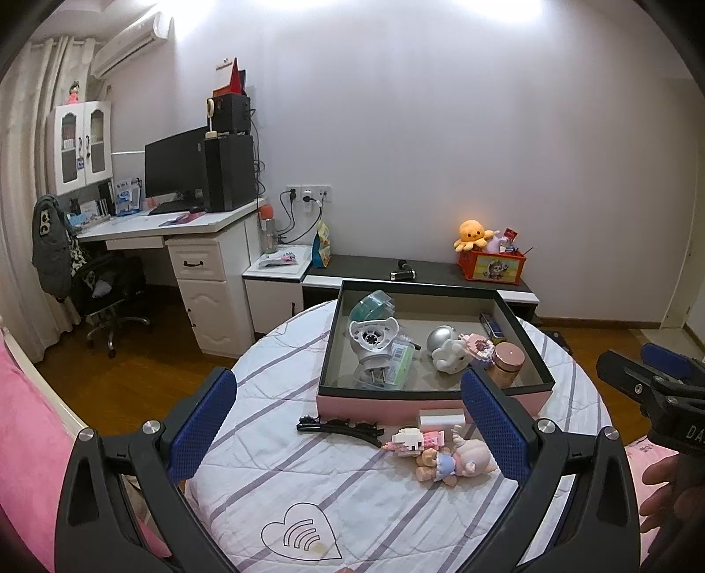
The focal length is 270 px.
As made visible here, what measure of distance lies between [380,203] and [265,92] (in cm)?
91.2

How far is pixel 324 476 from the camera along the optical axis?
219 mm

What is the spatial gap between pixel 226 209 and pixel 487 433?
1316 millimetres

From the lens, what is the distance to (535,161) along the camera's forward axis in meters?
1.125

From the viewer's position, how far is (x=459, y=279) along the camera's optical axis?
1291mm

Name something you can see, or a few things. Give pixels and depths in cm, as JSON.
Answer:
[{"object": "black hair clip", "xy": [339, 426], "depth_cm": 26.5}, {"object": "pink box", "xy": [434, 403], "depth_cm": 25.4}, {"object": "doll", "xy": [454, 461], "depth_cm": 21.0}]

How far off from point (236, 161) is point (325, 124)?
0.495 meters

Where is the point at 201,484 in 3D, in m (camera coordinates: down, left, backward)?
(0.198, 0.148, -0.194)

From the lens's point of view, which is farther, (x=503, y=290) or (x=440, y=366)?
(x=503, y=290)

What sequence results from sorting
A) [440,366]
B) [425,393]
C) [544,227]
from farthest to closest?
[544,227] → [440,366] → [425,393]

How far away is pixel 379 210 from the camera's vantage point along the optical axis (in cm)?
140.6

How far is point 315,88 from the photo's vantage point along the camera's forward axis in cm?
112.6

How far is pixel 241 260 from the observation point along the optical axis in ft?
4.022

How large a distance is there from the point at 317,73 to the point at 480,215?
1174mm

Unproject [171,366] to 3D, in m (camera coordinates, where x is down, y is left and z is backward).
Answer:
(0.423, 0.968, -1.235)

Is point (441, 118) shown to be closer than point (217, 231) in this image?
No

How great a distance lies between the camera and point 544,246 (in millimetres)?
1338

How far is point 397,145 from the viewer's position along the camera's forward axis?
1.230 m
